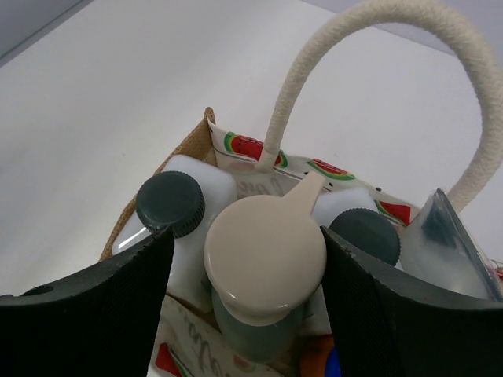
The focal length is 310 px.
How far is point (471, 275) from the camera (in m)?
0.129
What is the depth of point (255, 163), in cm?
21.9
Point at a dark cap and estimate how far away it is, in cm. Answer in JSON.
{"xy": [170, 199], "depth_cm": 15.9}
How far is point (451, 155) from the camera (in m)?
0.378
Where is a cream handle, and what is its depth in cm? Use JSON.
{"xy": [432, 16], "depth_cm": 10.7}
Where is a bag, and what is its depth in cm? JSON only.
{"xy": [262, 169], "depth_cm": 21.9}
